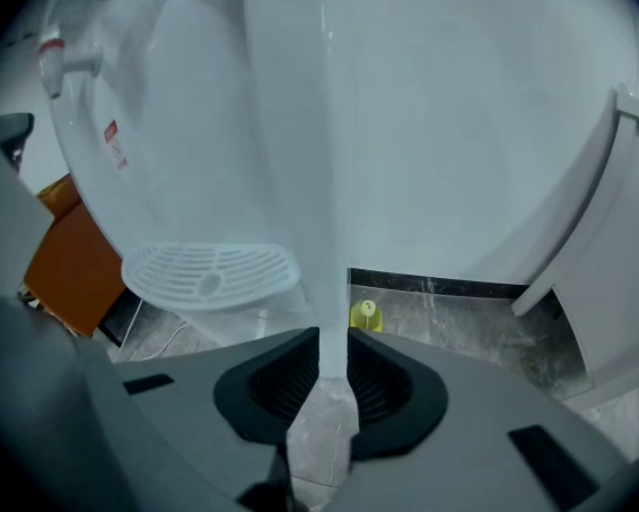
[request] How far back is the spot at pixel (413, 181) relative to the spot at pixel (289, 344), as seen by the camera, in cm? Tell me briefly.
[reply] Roughly 22.8 cm farther from the camera.
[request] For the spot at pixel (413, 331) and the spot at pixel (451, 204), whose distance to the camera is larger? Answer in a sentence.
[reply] The spot at pixel (413, 331) is farther.
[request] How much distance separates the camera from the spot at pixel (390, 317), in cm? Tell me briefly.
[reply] Depth: 52.9 cm.
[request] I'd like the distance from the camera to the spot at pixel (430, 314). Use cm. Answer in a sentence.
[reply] That's 51.1 cm.
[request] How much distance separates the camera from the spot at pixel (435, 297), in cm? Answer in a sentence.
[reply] That's 54.6 cm.
